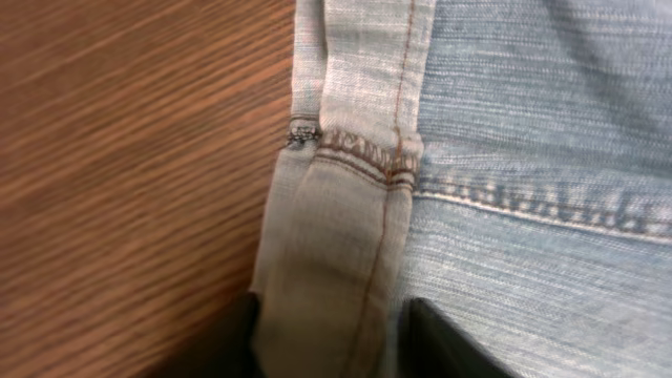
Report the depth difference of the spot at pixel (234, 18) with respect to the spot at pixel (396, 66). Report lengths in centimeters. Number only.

2.3

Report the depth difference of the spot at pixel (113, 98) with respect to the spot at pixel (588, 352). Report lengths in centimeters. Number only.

2.1

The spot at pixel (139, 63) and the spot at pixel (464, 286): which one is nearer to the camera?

spot at pixel (464, 286)

